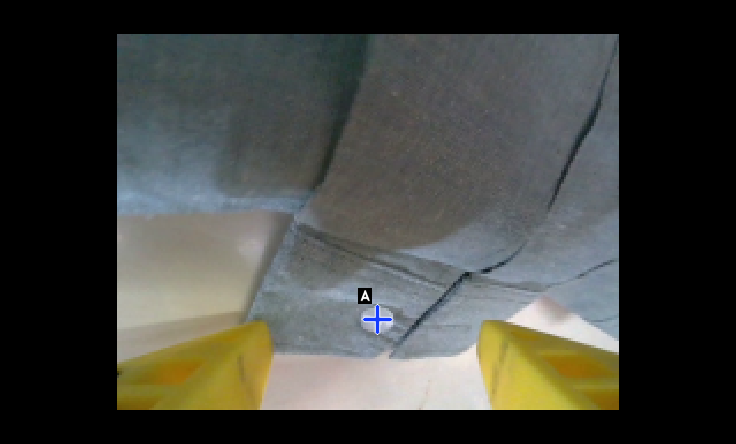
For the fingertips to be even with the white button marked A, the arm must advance 0.015 m.
